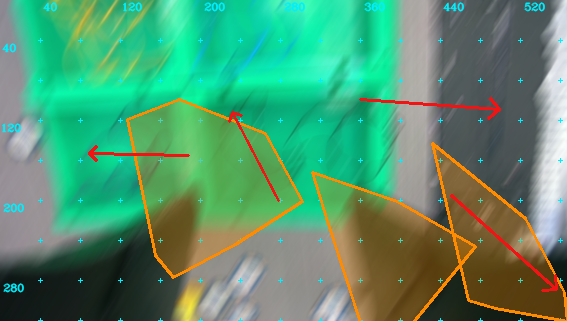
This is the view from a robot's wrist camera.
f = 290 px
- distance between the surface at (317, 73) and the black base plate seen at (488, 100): 19.4 centimeters.
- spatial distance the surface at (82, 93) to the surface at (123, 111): 8.1 centimeters.
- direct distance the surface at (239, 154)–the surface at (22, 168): 27.4 centimeters.
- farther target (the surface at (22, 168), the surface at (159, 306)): The surface at (22, 168).
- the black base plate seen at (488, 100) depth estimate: 29.1 centimeters.
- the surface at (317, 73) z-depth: 22.3 centimeters.
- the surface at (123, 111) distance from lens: 32.1 centimeters.
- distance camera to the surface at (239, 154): 32.1 centimeters.
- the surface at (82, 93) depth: 24.1 centimeters.
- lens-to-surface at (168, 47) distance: 22.8 centimeters.
